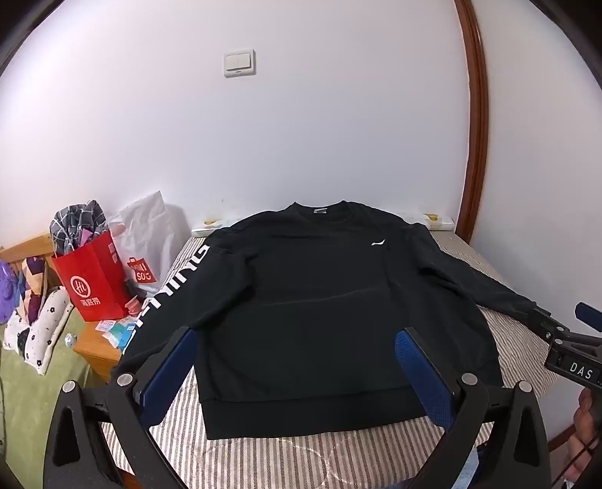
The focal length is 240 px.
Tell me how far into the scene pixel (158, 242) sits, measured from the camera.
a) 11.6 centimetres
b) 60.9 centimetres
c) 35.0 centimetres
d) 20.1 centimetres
b) 60.9 centimetres

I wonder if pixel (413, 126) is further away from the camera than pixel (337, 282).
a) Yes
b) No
a) Yes

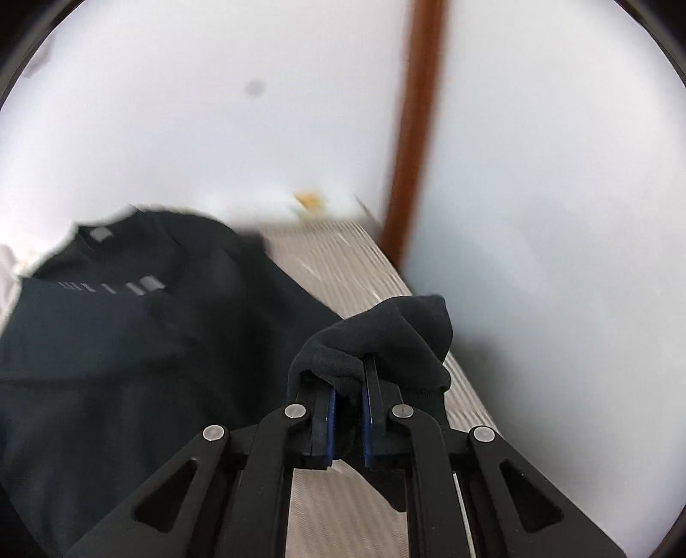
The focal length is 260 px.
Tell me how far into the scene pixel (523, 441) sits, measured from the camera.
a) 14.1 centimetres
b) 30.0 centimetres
b) 30.0 centimetres

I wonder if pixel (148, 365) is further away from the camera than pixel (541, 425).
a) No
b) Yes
a) No

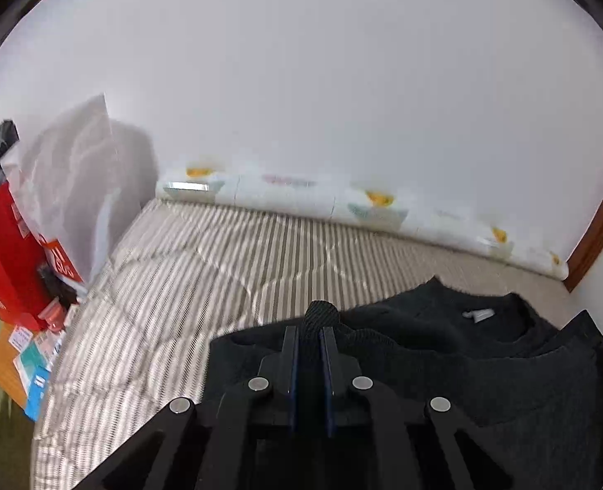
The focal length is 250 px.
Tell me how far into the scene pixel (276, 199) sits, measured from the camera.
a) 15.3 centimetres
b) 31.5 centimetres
b) 31.5 centimetres

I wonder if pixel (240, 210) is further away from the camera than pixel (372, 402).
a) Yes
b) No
a) Yes

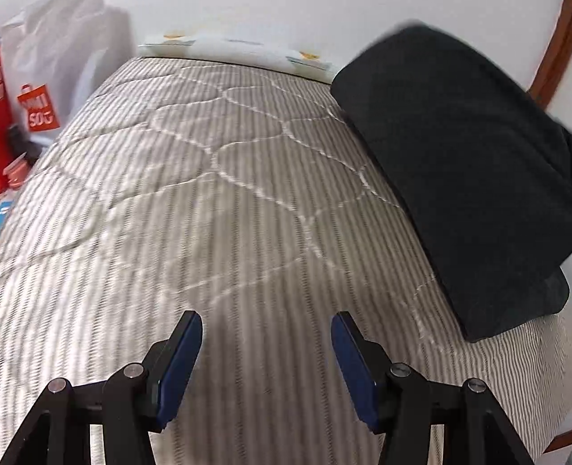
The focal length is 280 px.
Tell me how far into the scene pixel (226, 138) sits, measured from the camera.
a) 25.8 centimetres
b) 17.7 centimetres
a) 25.8 centimetres

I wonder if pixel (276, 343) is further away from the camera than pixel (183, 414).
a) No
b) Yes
b) Yes

